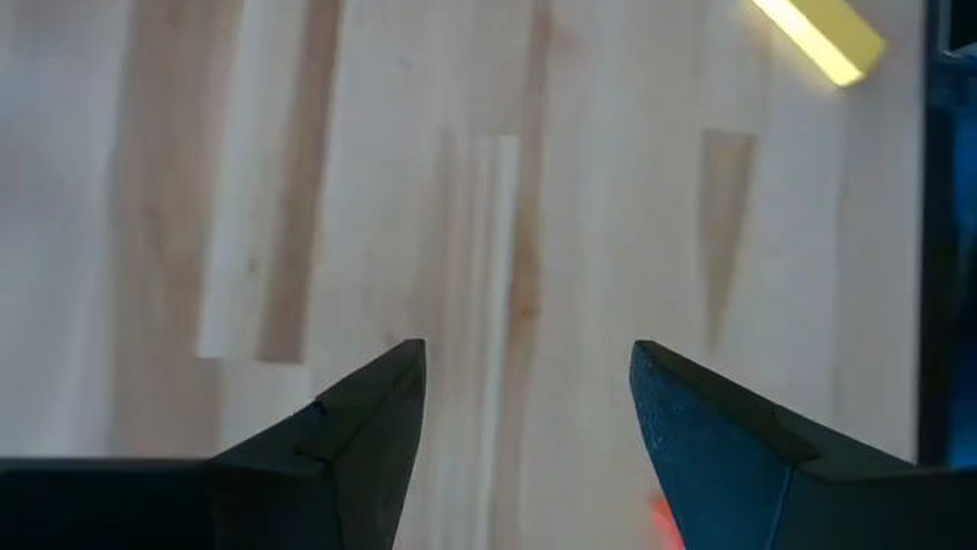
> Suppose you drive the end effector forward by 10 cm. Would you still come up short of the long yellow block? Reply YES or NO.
YES
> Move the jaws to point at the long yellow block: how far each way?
The offset is 16.1 cm to the right and 9.4 cm up.
